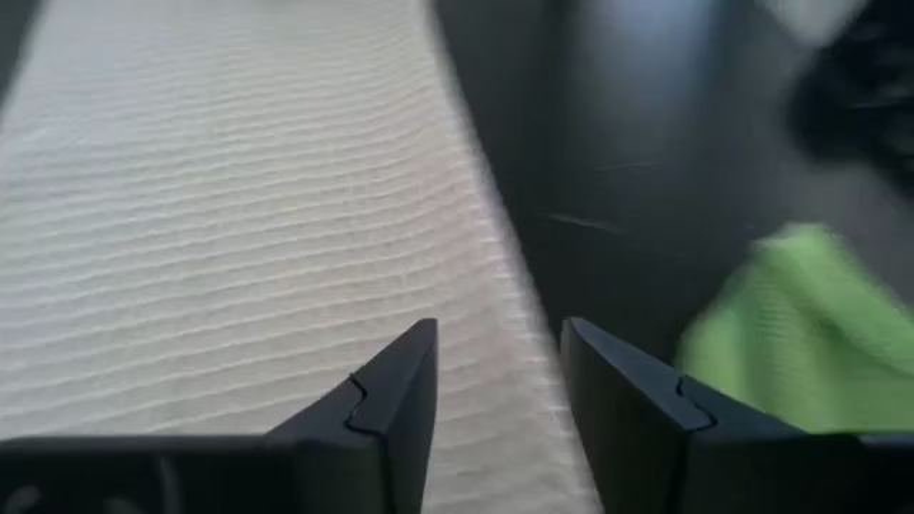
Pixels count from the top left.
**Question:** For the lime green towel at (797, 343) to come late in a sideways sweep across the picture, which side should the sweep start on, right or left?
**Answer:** left

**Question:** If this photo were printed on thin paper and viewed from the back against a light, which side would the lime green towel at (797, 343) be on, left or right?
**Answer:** left

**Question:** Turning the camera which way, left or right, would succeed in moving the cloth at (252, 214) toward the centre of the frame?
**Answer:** left

